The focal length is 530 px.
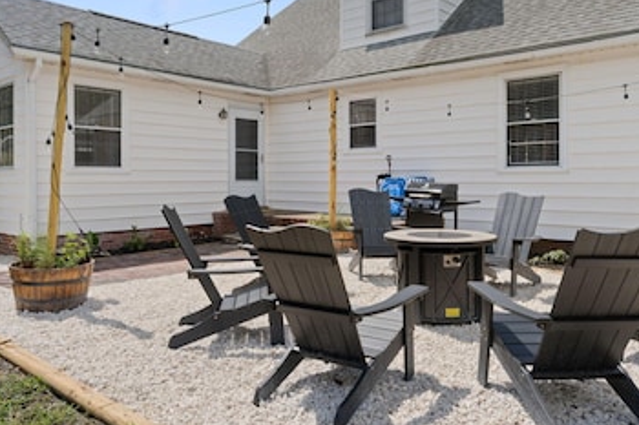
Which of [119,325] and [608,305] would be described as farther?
[119,325]

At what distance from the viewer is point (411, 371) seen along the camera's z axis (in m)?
3.43

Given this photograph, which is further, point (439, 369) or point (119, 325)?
point (119, 325)

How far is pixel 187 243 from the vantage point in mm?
4385

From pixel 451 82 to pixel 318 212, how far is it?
3.70m

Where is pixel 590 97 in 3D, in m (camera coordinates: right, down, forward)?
(3.89, -1.66, 7.40)

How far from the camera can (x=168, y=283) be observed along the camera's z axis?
21.9ft

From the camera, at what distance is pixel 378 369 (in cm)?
299

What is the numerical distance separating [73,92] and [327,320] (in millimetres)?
7379

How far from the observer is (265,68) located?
1257cm

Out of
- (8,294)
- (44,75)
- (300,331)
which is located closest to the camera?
(300,331)

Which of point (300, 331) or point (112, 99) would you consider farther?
point (112, 99)

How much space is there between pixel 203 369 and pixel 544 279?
451 centimetres

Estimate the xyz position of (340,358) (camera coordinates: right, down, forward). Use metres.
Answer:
(0.12, 0.83, 3.07)

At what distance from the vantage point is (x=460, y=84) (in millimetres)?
8634

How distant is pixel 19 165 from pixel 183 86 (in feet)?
10.4

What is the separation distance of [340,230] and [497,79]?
350 cm

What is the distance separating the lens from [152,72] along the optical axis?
30.1 ft

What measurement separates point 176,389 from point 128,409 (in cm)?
38

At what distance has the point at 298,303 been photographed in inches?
120

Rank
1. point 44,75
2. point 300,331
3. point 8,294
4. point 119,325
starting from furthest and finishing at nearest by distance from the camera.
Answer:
1. point 44,75
2. point 8,294
3. point 119,325
4. point 300,331

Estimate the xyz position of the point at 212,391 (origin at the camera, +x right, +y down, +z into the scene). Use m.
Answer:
(-0.65, 1.09, 3.34)

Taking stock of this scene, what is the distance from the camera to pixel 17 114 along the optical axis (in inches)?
324
